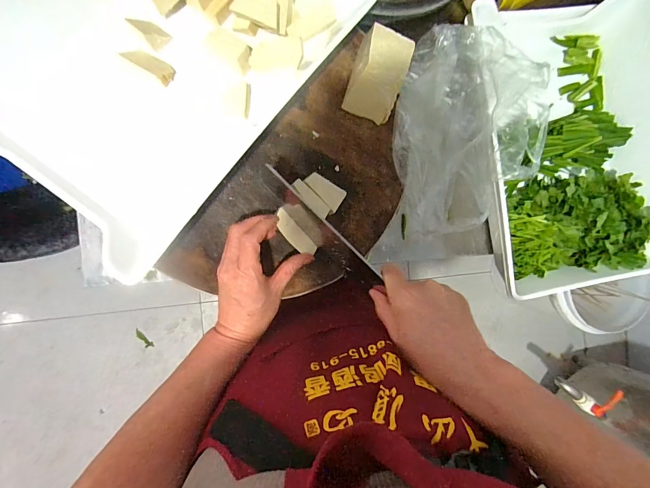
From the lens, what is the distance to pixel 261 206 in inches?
16.03

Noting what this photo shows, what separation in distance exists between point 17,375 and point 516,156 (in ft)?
5.03

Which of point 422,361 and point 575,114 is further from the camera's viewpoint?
point 575,114

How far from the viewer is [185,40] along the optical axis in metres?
0.38

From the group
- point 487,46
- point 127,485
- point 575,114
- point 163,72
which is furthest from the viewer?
point 575,114

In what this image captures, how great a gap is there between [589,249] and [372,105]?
1.222ft

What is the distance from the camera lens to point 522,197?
1.594ft

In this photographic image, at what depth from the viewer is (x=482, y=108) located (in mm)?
431

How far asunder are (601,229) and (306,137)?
0.43 metres

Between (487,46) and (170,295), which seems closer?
(487,46)

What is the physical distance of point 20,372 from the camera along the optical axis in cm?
109.8

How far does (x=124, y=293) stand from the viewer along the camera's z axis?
1.14 metres

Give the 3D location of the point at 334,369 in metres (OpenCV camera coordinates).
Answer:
(0.009, 0.113, 0.298)

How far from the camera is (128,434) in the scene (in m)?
0.29

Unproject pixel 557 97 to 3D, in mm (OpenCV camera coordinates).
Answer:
(354, -223, 505)

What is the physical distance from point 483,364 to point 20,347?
143.1 cm

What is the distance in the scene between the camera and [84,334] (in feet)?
3.71

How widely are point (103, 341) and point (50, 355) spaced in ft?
0.55

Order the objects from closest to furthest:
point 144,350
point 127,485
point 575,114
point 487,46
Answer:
1. point 127,485
2. point 487,46
3. point 575,114
4. point 144,350

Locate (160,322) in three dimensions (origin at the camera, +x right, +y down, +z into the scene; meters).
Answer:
(-0.595, 0.283, 1.198)

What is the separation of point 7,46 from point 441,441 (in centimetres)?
52.4

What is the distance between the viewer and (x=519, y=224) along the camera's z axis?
0.47m

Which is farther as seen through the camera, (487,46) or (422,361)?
(487,46)
